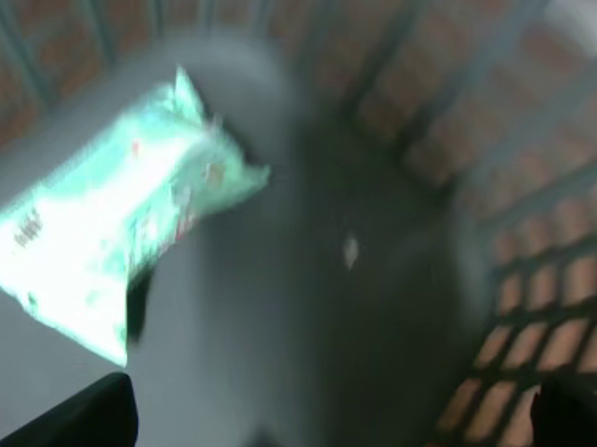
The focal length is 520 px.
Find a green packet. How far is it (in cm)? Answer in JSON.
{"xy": [159, 173], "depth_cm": 23.3}
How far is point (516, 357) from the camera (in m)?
0.235
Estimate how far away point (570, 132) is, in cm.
20.5
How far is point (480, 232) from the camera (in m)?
0.277
